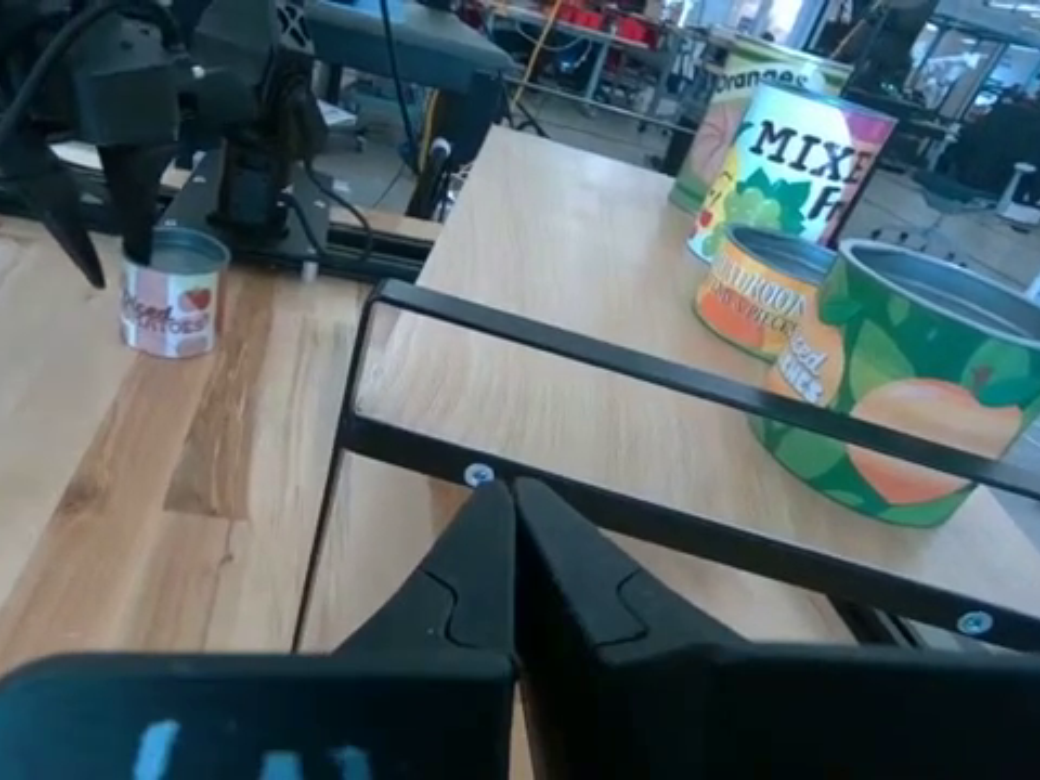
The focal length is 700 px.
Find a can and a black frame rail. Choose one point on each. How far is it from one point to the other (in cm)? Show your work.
Can: pixel (802, 154), depth ≈ 31.4 cm
Black frame rail: pixel (861, 586), depth ≈ 17.3 cm
Gap in the image plane ≈ 16.8 cm
Depth gap = 31.4 − 17.3 = 14.1 cm
Distance = √(gap in the image plane² + depth gap²) = √(16.8² + 14.1²) = 21.9 cm
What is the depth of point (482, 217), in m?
0.33
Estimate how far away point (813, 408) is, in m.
0.16
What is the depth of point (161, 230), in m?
0.43
